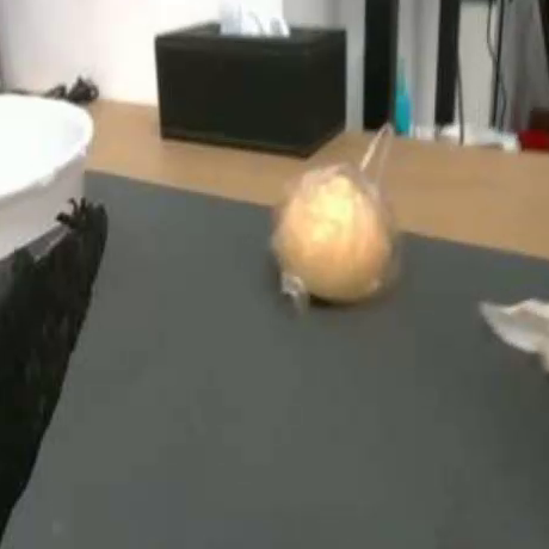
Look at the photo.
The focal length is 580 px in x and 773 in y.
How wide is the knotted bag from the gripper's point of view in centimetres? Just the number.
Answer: 8.0
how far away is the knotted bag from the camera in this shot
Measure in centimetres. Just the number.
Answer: 37.4
